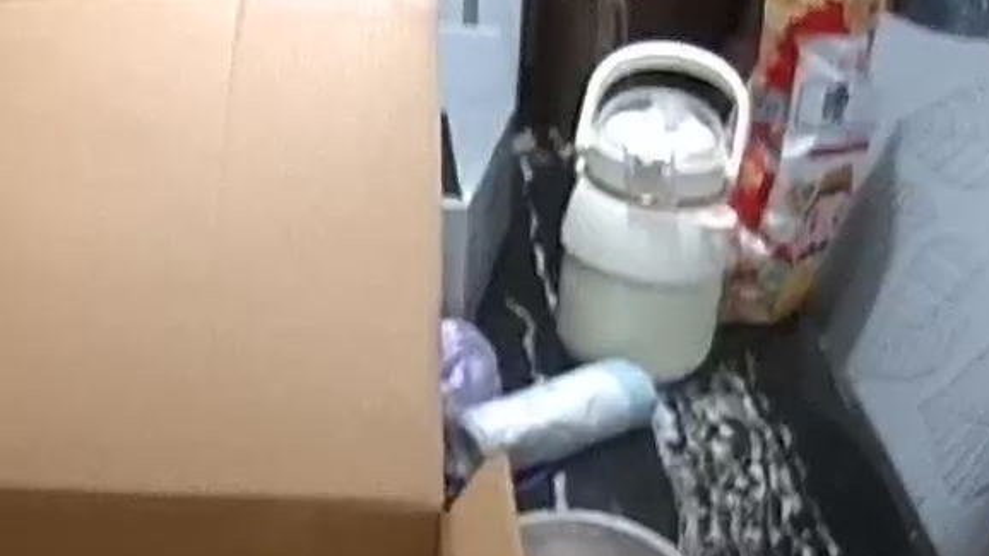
(1) Which vertical edge of the picture, right or left, is furthest from the cardboard box at <158, 337>?
Options: right | left
Solution: right
(2) If the left and right halves of the photo were swapped, would the white kettle end up in the left half?
Options: yes | no
Solution: yes
(3) Pushing it toward the image centre, which direction does the white kettle go: left or right?
Options: right | left
Solution: left
(4) Assuming grippers parked at each side edge of the image and the closer one picks things up, will the right gripper pick up the cardboard box at <158, 337>?
Options: no | yes
Solution: no
